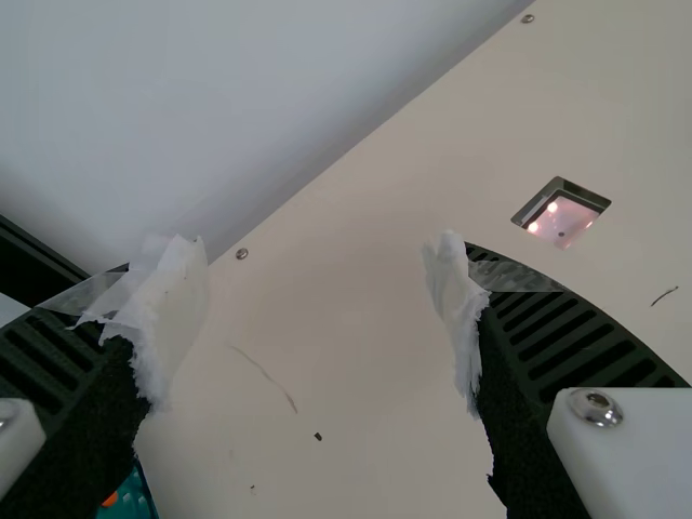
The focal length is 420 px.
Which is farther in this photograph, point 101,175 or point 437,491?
point 101,175

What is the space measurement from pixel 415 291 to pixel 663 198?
0.204 meters

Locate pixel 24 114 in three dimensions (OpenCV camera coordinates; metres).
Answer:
(-0.252, -0.109, 0.326)

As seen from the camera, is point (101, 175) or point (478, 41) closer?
point (101, 175)

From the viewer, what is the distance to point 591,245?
31.9 centimetres

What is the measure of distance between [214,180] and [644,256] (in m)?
0.392

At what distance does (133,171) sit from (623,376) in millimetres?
418

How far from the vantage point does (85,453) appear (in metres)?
0.077

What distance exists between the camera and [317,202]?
1.423 ft

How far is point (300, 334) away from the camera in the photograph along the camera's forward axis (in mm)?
354

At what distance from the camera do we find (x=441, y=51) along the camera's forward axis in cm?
53.5

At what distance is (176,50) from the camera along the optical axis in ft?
1.200

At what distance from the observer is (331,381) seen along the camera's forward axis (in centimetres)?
32.4

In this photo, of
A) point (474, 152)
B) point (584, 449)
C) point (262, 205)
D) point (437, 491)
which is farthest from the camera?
point (262, 205)

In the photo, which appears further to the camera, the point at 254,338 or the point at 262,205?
the point at 262,205

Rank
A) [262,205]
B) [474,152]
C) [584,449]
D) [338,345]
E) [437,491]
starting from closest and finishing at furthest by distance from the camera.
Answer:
[584,449], [437,491], [338,345], [474,152], [262,205]

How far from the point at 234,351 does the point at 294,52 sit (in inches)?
11.82

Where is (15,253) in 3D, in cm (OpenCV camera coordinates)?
(-26.5, 0.1, 33.5)

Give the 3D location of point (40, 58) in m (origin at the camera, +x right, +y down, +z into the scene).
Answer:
(-0.231, -0.146, 0.315)

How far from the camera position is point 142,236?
0.431 meters

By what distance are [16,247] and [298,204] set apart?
0.798 feet

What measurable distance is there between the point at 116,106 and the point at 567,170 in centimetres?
39.4

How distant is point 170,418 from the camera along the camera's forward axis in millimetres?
349
